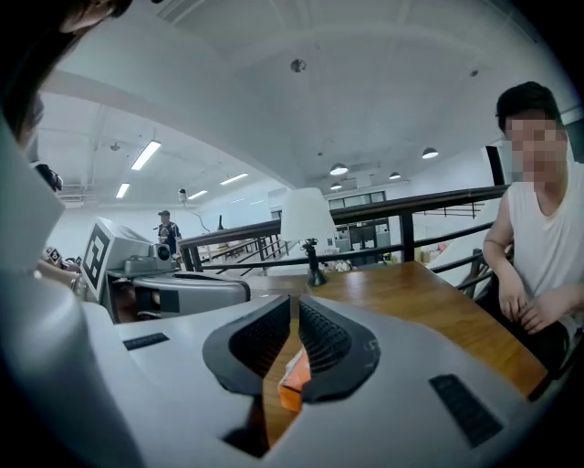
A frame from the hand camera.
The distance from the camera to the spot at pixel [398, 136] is 3.21 m.
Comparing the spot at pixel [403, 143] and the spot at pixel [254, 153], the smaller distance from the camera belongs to the spot at pixel [254, 153].
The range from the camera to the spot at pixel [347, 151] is 4.11 m.
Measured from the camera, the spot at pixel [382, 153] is 4.23 m away.
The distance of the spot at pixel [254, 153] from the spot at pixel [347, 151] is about 3.42 m.
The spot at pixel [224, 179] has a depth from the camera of 4.85 m.
